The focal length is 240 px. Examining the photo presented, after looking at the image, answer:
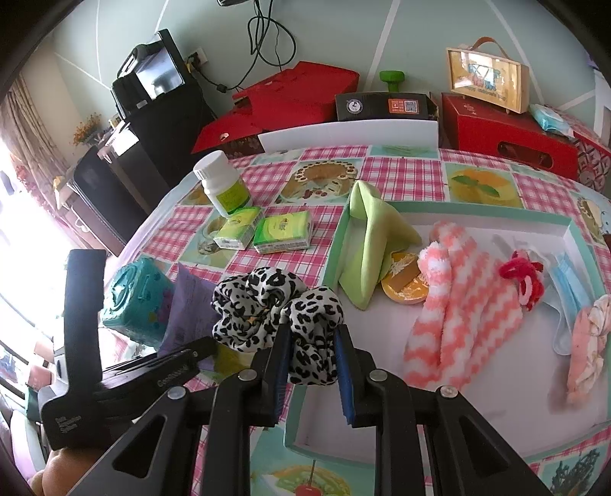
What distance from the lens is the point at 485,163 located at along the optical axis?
0.26 m

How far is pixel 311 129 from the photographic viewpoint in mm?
437

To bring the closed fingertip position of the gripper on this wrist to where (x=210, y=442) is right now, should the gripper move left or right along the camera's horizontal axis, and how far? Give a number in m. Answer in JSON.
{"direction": "left", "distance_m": 0.027}

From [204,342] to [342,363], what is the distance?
0.16m

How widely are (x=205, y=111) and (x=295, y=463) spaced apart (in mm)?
984

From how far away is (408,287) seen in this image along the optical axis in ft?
0.57

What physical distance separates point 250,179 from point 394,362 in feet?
1.27

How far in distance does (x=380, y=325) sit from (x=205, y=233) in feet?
0.98

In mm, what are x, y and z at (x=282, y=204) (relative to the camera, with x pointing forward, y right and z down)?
(331, -40, -94)

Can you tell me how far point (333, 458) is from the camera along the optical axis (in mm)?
113

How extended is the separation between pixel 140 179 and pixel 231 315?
1.02 meters

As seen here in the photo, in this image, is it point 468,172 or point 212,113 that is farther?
point 212,113

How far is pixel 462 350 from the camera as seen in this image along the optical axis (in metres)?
0.11

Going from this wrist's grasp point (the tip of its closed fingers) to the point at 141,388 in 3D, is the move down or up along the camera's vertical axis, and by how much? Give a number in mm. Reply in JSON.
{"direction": "down", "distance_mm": 27}

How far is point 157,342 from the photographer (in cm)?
21.2

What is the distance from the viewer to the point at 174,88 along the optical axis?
1.733 feet

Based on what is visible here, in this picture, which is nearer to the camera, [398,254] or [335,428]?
[335,428]

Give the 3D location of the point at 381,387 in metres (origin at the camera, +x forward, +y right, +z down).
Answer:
(0.070, 0.025, 0.040)

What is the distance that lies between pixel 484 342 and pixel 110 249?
118.1 centimetres

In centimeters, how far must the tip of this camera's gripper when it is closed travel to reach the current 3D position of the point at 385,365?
7.4

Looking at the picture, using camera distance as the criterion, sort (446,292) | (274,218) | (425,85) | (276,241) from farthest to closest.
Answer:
(425,85) > (274,218) > (276,241) > (446,292)

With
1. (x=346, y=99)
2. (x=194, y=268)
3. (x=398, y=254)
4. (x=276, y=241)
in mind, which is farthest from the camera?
(x=346, y=99)

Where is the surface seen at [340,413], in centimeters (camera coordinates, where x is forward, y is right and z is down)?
(14.9, 2.3, 10.6)

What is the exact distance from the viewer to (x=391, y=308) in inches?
7.35

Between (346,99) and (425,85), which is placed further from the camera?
(425,85)

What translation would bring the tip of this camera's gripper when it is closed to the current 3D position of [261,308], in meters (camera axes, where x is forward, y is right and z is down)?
(0.004, -0.029, -0.013)

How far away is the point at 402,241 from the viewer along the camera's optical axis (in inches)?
8.16
